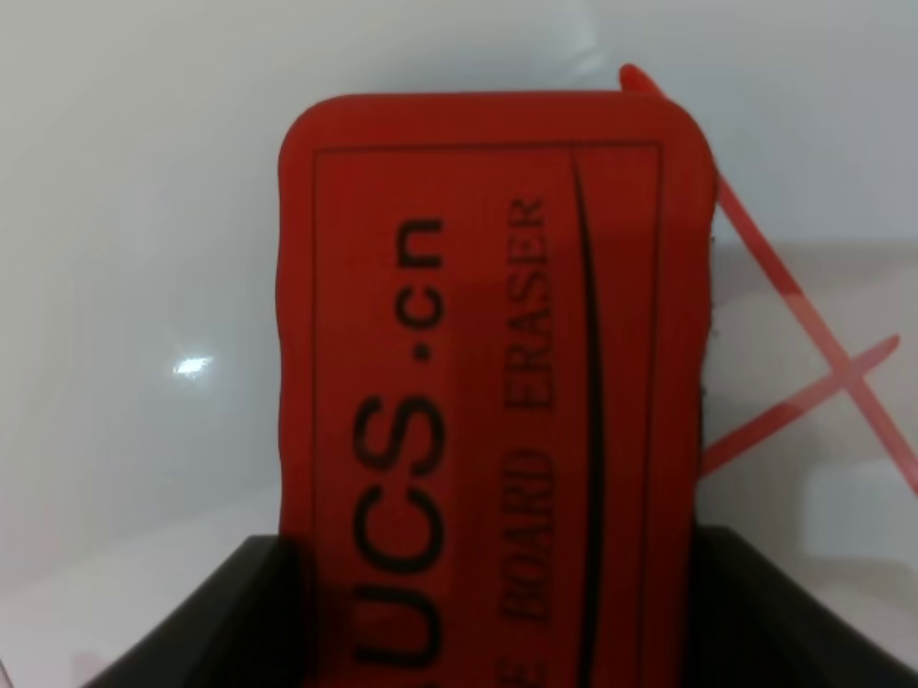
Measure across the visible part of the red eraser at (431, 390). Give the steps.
Actual size ≈ 4.8 cm
Edges: (283, 390), (699, 390)
Size in pixels = 699 - 283 = 416 px
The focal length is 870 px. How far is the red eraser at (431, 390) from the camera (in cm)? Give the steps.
Distance = focal length · actual size / size in pixels = 870 · 4.8 / 416 = 10.0 cm
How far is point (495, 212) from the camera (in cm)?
10.0
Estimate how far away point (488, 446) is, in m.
0.101
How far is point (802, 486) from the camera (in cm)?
12.2
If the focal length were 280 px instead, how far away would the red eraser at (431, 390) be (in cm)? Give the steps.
Distance = focal length · actual size / size in pixels = 280 · 4.8 / 416 = 3.2 cm
